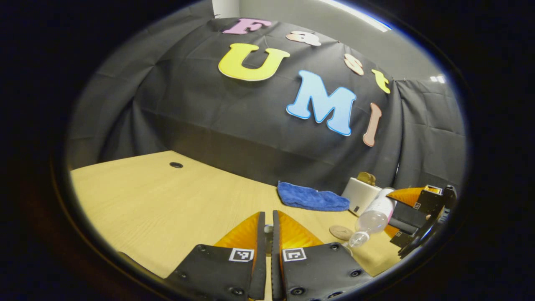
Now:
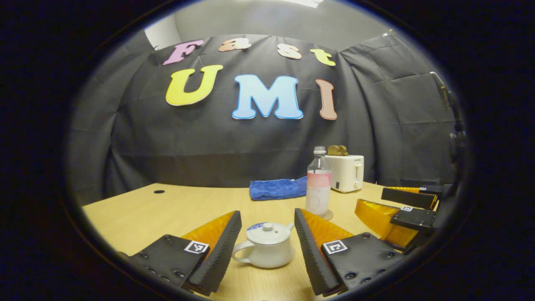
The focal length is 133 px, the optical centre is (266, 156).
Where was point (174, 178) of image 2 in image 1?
[196, 153]
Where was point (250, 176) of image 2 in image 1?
[281, 176]
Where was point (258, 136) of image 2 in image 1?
[303, 138]
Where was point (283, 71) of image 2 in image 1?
[345, 83]
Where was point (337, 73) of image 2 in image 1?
[388, 102]
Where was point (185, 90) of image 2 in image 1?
[244, 64]
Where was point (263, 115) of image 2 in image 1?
[316, 120]
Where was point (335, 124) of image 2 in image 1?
[369, 152]
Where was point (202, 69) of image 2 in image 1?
[267, 50]
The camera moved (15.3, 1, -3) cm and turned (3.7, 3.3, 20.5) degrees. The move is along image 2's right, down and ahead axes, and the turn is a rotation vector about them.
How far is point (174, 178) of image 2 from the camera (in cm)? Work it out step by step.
Match in image 1: (196, 153)
Lens distortion: too large to triangulate
Depth ≈ 61.4 cm
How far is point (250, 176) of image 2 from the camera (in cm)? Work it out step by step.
Match in image 1: (281, 176)
Lens distortion: small
With the camera's turn undone = (281, 176) rotated by (-3.7, -3.3, -20.5) degrees = (281, 179)
Shift in x = 281 - 250 = 31 px
Pixels from centre = 281 - 266 = 15 px
Depth = (focal length · move right - pixels from centre · move ahead) / shift = (133 · 15.3 - 15 · (-3)) / 31 = (2034.9 - (-45)) / 31 = 2079.9 / 31 = 67.1 cm
